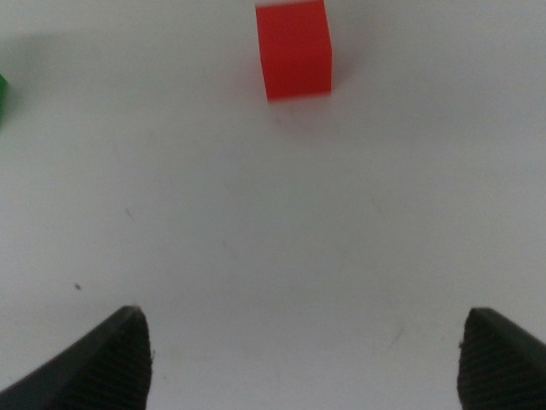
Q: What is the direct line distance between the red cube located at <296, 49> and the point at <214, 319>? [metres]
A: The actual distance between the red cube located at <296, 49> and the point at <214, 319> is close to 0.187 metres.
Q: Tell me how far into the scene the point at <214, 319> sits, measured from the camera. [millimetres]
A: From where the picture was taken, the point at <214, 319> is about 337 millimetres away.
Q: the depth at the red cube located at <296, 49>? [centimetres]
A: The distance from the camera to the red cube located at <296, 49> is 34.6 centimetres.
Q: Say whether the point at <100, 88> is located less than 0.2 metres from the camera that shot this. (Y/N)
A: N
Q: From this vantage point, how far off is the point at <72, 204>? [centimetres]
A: The point at <72, 204> appears at a camera distance of 37.5 centimetres.
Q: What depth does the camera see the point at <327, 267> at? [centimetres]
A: The depth of the point at <327, 267> is 34.3 centimetres.
